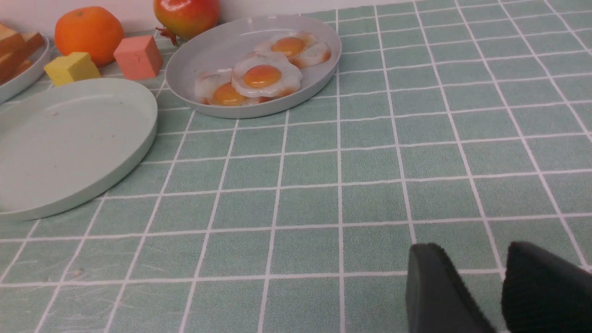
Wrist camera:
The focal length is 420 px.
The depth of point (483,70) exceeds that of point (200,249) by 10.3 cm.
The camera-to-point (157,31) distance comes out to 57.8 cm.
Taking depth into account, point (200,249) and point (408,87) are 24.3 cm apart.
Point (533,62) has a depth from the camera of 39.9 cm.
